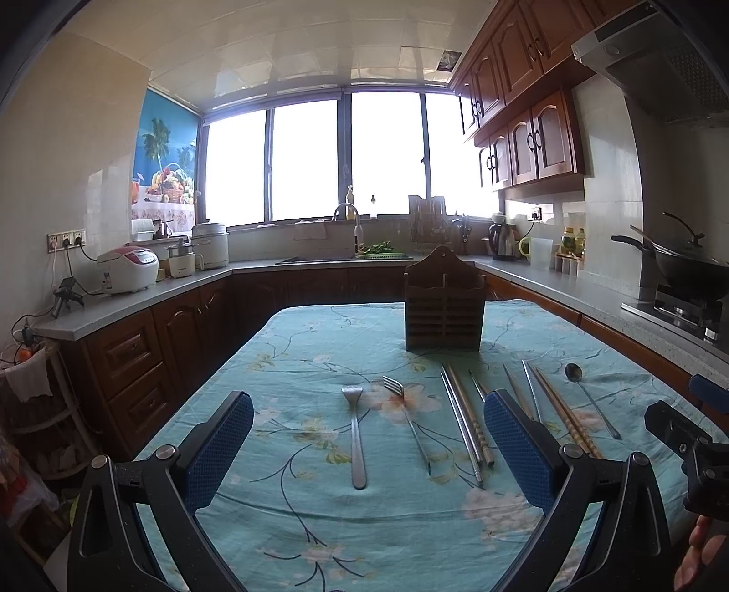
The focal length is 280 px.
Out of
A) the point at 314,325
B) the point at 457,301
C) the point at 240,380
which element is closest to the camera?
the point at 240,380

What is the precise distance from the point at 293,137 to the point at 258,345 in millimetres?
2175

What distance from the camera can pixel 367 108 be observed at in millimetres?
1894

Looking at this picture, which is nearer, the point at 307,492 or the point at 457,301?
the point at 307,492

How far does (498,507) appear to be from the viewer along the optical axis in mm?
148

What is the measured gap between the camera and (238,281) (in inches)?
56.56

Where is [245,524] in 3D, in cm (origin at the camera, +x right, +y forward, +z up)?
(-8.3, 14.3, -15.1)

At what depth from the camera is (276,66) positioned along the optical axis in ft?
4.657

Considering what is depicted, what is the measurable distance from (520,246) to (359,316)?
1.505 metres

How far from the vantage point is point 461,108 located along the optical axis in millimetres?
1781

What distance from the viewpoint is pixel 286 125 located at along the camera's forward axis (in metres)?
2.022

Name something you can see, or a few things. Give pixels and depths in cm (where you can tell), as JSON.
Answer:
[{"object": "dark wooden utensil holder", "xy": [443, 311], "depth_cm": 45.9}, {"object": "stove", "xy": [681, 309]}, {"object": "teal flowered cloth", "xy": [319, 346], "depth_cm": 47.8}, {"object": "sink", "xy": [346, 254]}, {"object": "rice cooker", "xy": [128, 268], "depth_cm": 93.6}]

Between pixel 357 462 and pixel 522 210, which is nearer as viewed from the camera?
pixel 357 462

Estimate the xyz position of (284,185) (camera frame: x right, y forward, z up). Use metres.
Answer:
(-0.668, 2.153, 0.987)

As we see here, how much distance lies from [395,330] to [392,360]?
13.4 centimetres

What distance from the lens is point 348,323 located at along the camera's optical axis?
60.0 cm

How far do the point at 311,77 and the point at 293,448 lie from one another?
7.859ft

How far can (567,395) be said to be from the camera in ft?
0.886
